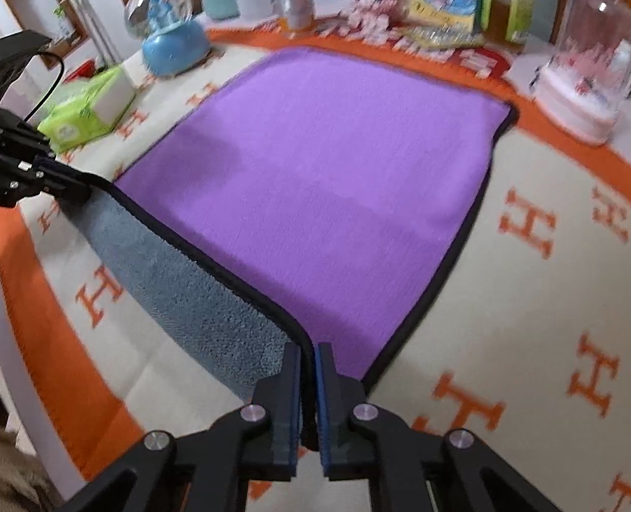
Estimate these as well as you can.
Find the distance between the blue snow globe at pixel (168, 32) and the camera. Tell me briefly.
About 30.2 centimetres.
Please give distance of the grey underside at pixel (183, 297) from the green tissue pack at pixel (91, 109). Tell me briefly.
Estimated: 30.4 centimetres.
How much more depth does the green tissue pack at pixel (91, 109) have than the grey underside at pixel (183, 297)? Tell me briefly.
Roughly 10.9 centimetres farther from the camera.
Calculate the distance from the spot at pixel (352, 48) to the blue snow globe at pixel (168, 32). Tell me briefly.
Around 24.5 centimetres, point to point.
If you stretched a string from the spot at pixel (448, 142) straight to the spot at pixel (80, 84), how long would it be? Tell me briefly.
My estimate is 46.4 centimetres.
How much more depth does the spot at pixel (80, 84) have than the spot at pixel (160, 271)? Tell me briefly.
It's 11.8 centimetres deeper.
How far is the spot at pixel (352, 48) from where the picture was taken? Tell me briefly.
Looks like 32.8 centimetres.
